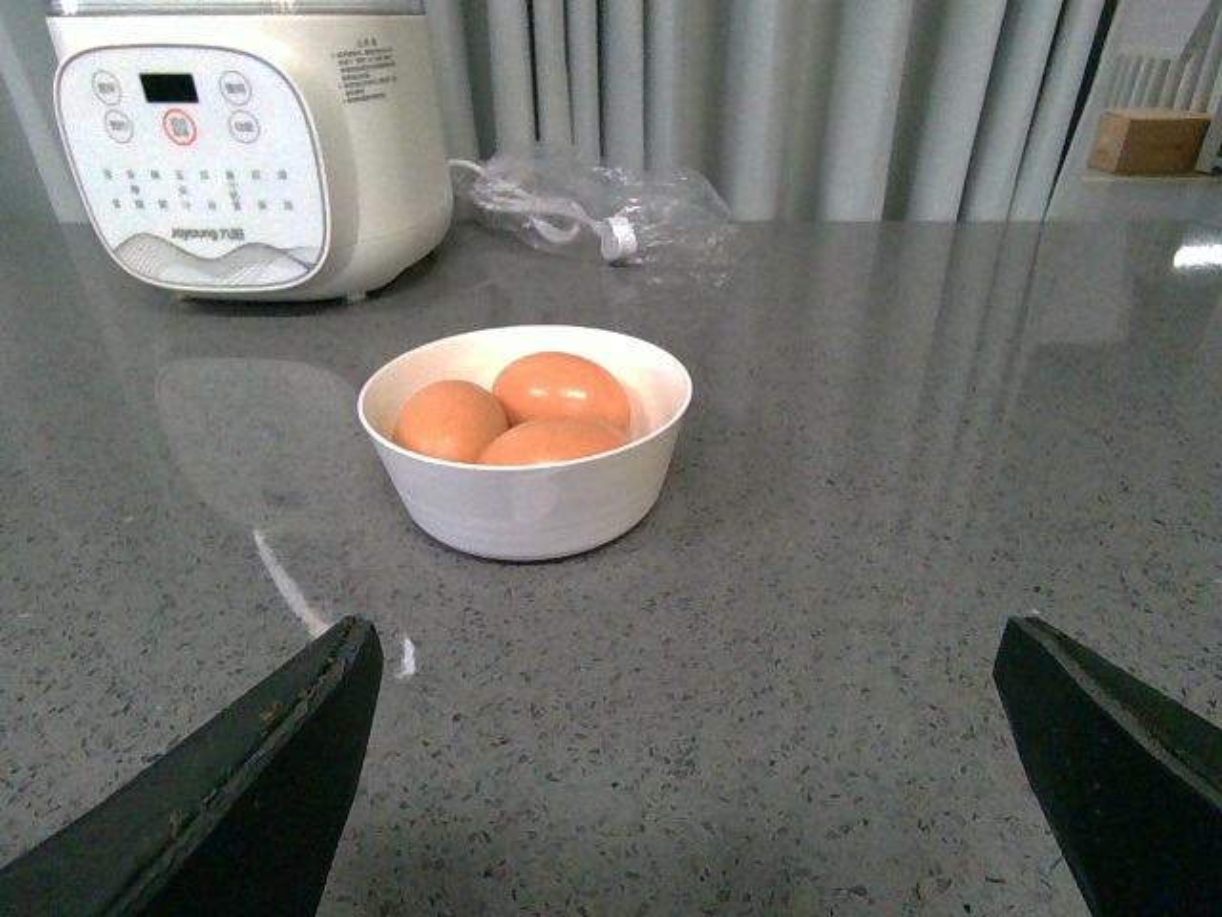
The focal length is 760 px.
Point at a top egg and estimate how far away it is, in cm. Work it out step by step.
Position in the image: (548, 383)
Opposite edges: (491, 386), (625, 393)
Apparent size = √((625 − 491)² + (393 − 386)²) = 134 px
True size ≈ 5.3 cm
Depth = focal length × true size / apparent size = 760 × 5.3 / 134 = 30.1 cm
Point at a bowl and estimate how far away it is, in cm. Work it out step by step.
Position in the image: (548, 511)
Opposite edges: (375, 443), (674, 443)
Apparent size = 674 − 375 = 299 px
True size ≈ 9.6 cm
Depth = focal length × true size / apparent size = 760 × 9.6 / 299 = 24.4 cm
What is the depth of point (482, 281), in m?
0.533
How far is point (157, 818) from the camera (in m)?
0.063
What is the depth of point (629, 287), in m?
0.520
